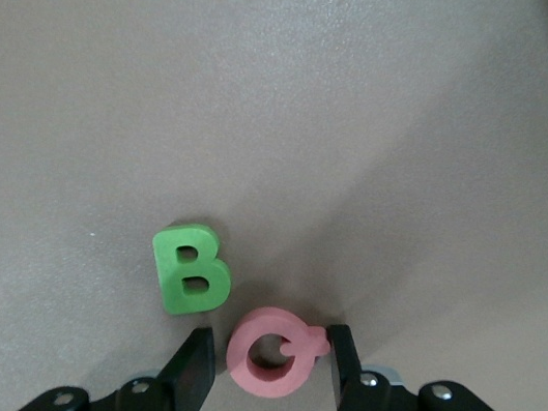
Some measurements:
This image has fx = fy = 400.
Prompt: Depth to pixel [209, 168], please.
[A] 9.6 centimeters
[B] 22.3 centimeters
[C] 14.7 centimeters
Response: C

Prompt: Between pixel [150, 393] and pixel [186, 60], which is further from where the shot was taken?
[A] pixel [150, 393]
[B] pixel [186, 60]
Response: B

Prompt: What's the camera depth reading for pixel [237, 120]?
[A] 14.4 centimeters
[B] 5.6 centimeters
[C] 9.0 centimeters
[D] 3.5 centimeters
Response: A

Prompt: How far is pixel [162, 319] to pixel [237, 120]?
[A] 5.5 centimeters
[B] 8.0 centimeters
[C] 11.8 centimeters
Response: B

Prompt: What's the distance to pixel [274, 153] from the camera position?
[A] 8.0 centimeters
[B] 4.4 centimeters
[C] 2.4 centimeters
[D] 14.5 centimeters
Response: D

